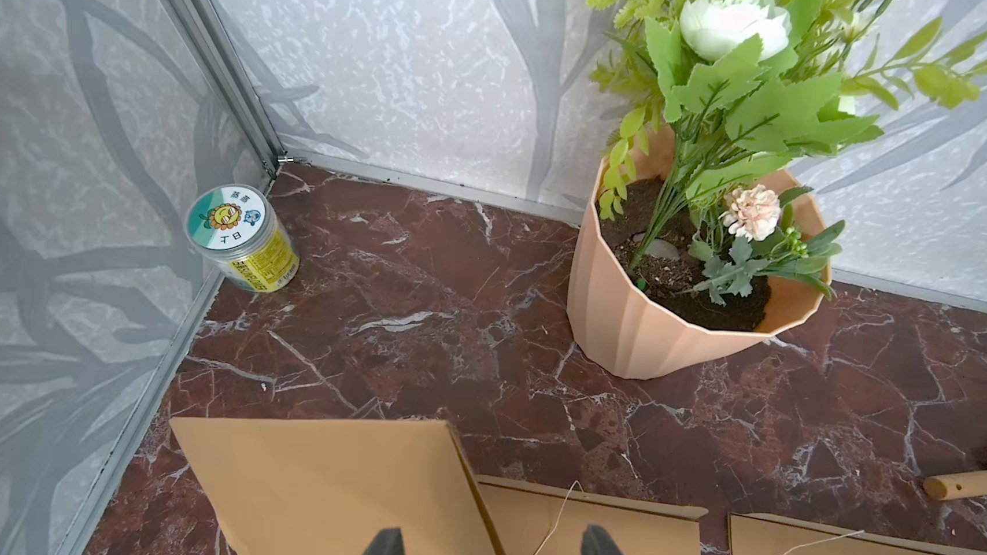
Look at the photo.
Considering only width, is the small jar narrow enough to pass between fingers opened to 4 cm? (Y/N) -> N
Which direction in the image, down or up, should the flower pot at pixel (632,336) be moved toward the small jar? -> up
Horizontally in the image, is the small jar on the left or the right of the flower pot at pixel (632,336)? -> left
